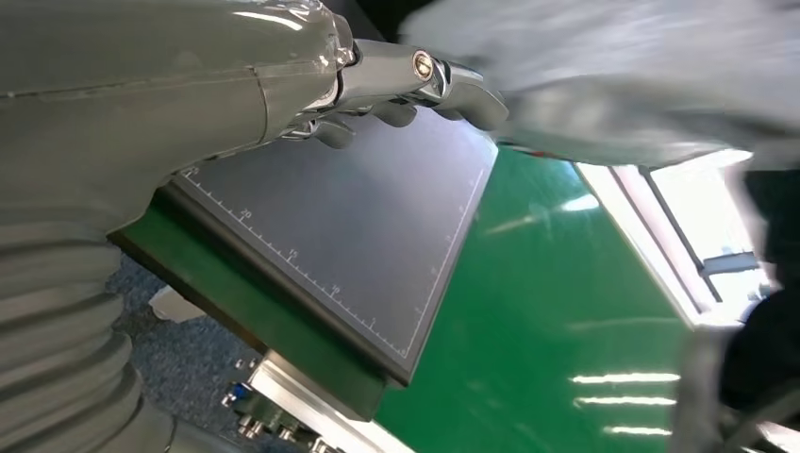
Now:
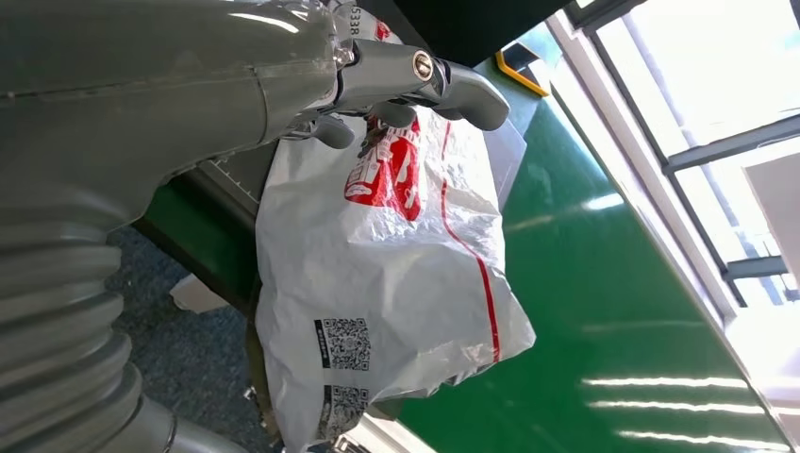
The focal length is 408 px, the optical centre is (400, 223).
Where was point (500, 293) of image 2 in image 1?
moved
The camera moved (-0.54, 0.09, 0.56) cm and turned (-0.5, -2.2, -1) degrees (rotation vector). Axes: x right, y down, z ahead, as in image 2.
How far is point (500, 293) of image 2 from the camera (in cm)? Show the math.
Same point in image 1: it moved, so can't triangulate
Depth by eye ≈ 22.7 cm
